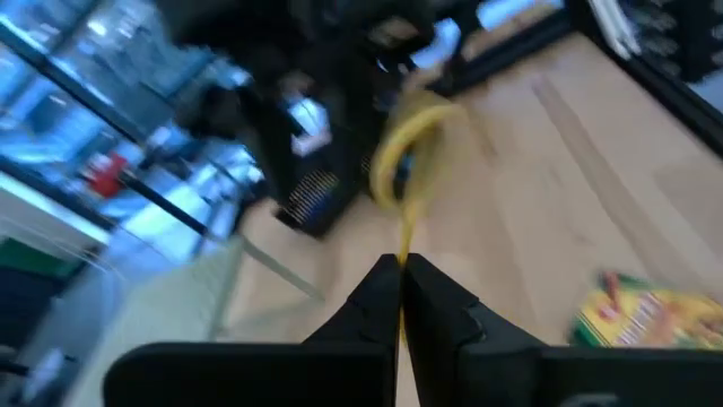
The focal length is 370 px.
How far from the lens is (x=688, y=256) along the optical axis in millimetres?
292

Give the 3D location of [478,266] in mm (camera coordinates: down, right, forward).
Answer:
(65, 124, 399)

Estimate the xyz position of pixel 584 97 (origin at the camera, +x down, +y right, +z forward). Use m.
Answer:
(-0.139, 0.279, 0.461)

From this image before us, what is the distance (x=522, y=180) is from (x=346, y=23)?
32.1 centimetres

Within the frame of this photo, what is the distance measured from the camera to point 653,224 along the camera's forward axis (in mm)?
322

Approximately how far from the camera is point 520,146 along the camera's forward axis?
47.4 centimetres

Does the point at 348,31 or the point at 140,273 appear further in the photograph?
the point at 140,273

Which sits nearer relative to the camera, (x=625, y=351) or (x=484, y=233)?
(x=625, y=351)

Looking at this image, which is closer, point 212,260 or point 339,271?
point 212,260

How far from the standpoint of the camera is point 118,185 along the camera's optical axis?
95.30 inches

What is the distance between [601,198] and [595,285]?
0.319 feet

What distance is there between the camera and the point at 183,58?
337.8 cm

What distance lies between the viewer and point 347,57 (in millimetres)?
202

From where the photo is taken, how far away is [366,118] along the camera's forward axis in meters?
0.23

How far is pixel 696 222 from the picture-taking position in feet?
1.00

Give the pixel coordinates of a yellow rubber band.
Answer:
(408, 135)

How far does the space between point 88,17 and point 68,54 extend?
431 mm

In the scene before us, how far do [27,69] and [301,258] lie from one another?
14.175ft
